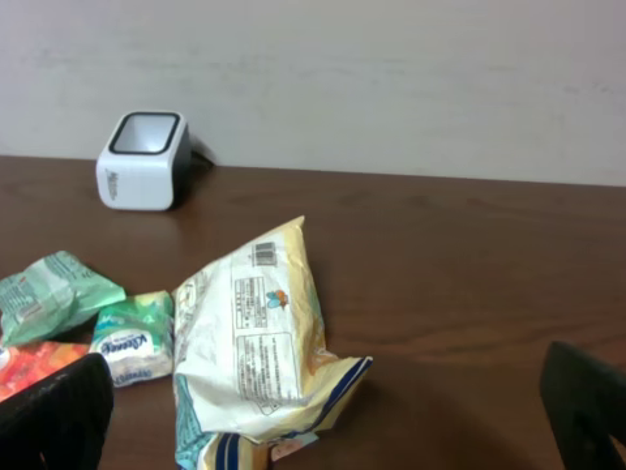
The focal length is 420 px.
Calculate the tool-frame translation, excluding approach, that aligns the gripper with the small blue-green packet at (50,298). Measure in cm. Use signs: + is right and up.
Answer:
-19.3, -9.6
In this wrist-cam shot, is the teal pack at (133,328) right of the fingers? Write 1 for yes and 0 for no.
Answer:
0
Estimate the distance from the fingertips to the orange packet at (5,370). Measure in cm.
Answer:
26.4
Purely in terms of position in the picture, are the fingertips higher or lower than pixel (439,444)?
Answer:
higher
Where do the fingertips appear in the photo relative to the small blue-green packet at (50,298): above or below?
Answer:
below
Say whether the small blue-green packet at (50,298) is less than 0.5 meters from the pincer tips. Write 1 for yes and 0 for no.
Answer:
1
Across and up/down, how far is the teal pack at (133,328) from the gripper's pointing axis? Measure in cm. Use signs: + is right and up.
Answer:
-12.5, -10.6
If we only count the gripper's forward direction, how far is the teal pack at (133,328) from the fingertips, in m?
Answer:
0.160
